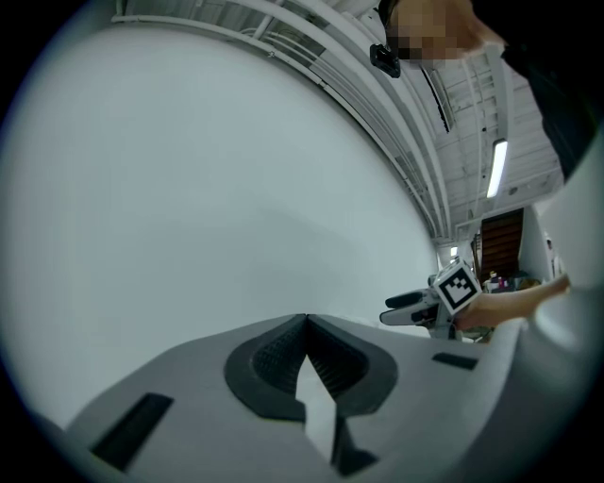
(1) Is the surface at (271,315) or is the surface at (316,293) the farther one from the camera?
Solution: the surface at (316,293)
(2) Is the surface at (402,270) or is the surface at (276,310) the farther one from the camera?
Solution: the surface at (402,270)
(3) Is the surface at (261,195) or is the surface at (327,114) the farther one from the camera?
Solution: the surface at (327,114)
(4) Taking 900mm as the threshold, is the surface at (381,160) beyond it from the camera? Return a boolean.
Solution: true
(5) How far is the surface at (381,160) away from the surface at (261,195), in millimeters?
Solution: approx. 1450mm
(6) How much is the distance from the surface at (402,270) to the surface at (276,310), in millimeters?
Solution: approx. 959mm
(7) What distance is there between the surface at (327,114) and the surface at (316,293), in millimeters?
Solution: approx. 1051mm
